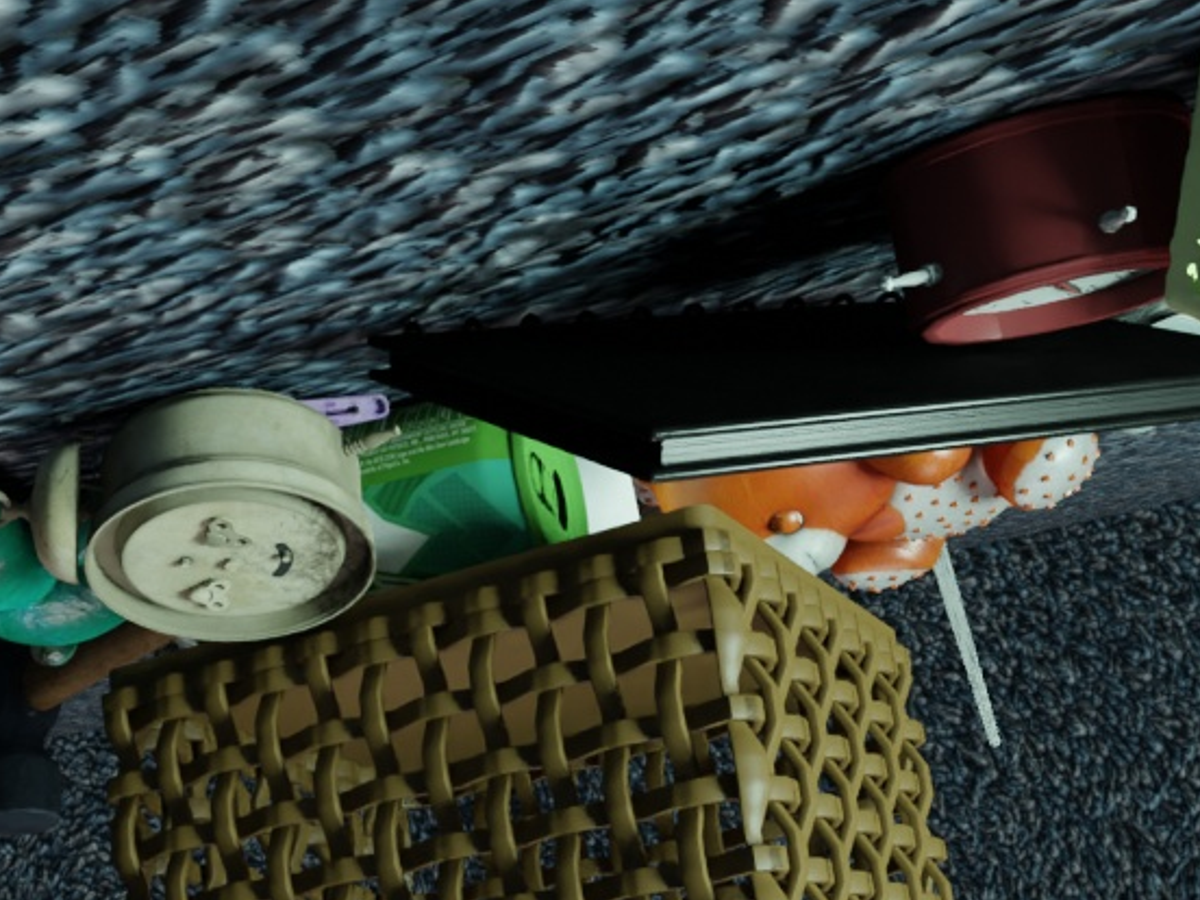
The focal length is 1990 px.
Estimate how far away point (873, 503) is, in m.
0.802
